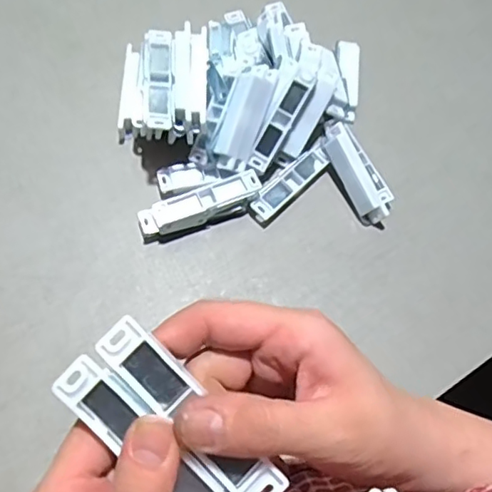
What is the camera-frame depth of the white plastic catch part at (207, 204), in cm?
50.2
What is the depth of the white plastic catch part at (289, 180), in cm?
52.0
